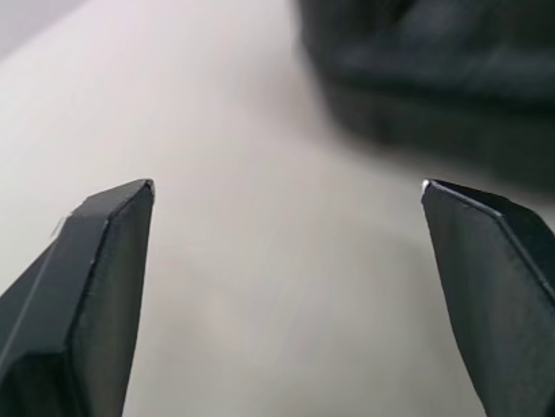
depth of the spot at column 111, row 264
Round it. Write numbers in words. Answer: seven centimetres
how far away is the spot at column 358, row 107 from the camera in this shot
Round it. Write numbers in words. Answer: thirteen centimetres
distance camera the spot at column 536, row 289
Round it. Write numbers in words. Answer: seven centimetres
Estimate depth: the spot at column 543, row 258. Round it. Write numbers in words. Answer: seven centimetres
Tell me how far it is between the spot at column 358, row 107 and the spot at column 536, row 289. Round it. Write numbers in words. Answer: eight centimetres
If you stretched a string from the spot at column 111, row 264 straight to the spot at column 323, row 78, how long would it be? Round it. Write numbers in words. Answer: eight centimetres
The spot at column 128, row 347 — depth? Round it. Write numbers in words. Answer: eight centimetres
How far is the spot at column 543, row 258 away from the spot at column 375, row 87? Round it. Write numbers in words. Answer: seven centimetres
